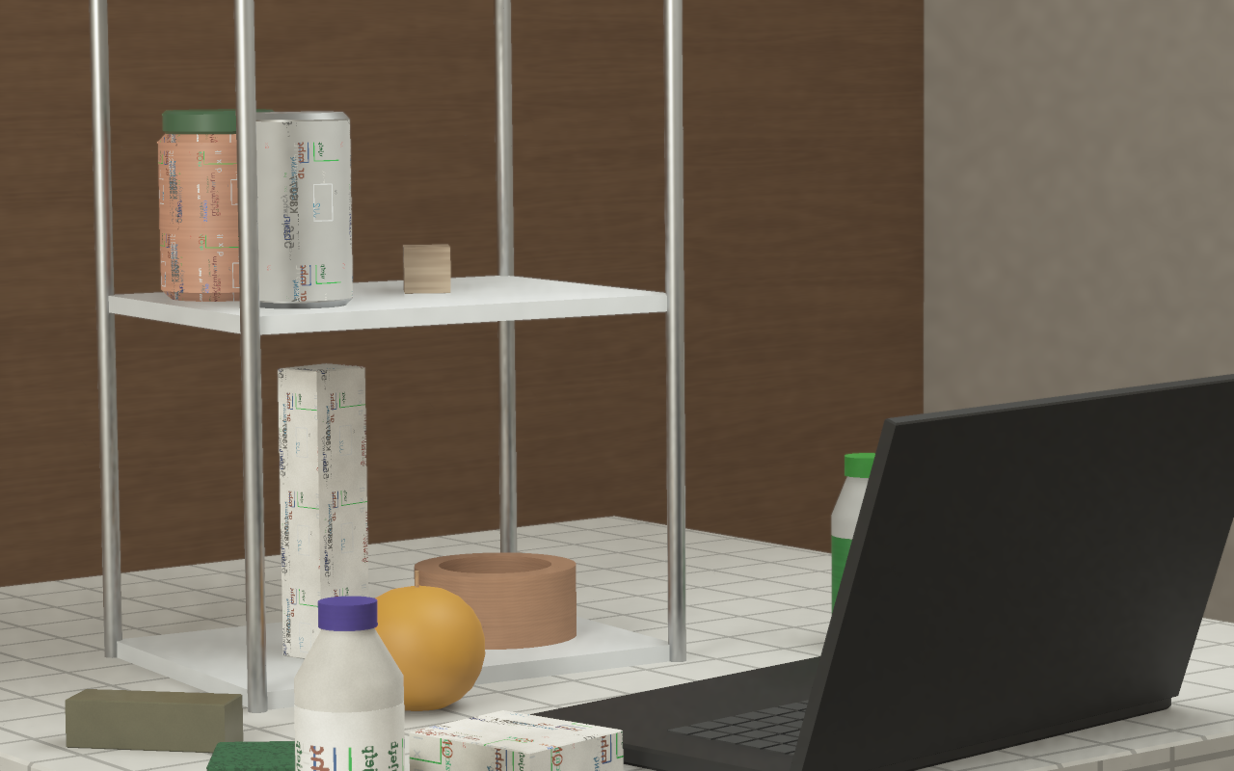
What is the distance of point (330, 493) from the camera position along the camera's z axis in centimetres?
217.9

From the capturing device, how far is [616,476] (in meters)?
5.81

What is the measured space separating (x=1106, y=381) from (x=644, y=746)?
4247 mm

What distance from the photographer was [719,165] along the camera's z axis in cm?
593.8

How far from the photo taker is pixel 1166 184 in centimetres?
593.5

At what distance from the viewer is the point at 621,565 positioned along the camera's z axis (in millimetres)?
2650

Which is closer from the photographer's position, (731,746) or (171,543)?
(731,746)

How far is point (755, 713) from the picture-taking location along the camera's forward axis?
6.544 feet

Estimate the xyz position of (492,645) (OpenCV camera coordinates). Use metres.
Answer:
(-0.082, 0.171, 2.222)

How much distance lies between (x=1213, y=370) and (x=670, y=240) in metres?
3.83

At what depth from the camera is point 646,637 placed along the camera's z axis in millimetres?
2263

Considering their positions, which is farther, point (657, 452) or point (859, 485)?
point (657, 452)

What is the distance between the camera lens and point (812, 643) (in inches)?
90.52

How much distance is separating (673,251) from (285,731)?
1.376 feet

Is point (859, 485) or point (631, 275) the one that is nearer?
point (859, 485)

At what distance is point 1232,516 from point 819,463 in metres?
4.15

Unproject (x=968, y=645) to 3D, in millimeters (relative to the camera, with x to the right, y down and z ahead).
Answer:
(196, 145, 1883)
